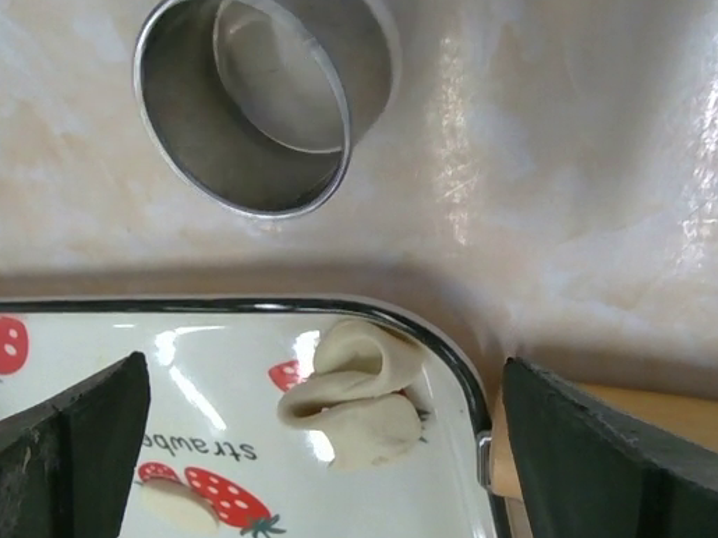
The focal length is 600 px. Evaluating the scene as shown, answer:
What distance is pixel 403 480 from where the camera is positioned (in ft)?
0.891

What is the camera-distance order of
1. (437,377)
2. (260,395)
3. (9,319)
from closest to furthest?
(437,377), (260,395), (9,319)

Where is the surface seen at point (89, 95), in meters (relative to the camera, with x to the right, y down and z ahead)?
(-0.093, -0.060, 0.206)

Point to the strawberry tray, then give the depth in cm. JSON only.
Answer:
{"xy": [170, 305], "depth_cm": 23.2}

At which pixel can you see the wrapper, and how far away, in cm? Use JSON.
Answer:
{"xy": [170, 505], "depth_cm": 35.3}

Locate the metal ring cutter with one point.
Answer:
(260, 85)

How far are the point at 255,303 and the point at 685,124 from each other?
14.2 cm

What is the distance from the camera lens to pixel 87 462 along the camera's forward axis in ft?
0.349

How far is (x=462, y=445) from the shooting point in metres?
0.246

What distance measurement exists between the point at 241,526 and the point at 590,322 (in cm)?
24.8

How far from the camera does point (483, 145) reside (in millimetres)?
172

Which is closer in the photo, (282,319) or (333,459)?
(282,319)

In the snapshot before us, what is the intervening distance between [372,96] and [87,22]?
99mm

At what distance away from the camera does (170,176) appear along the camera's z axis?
21.5 cm

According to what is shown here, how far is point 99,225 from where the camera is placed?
0.241 metres

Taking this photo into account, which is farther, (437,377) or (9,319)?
(9,319)

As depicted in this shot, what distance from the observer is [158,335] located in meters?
0.266

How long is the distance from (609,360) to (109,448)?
0.157 m

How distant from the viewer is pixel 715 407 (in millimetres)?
184

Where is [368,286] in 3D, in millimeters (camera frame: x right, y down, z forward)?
(3, 6, 215)
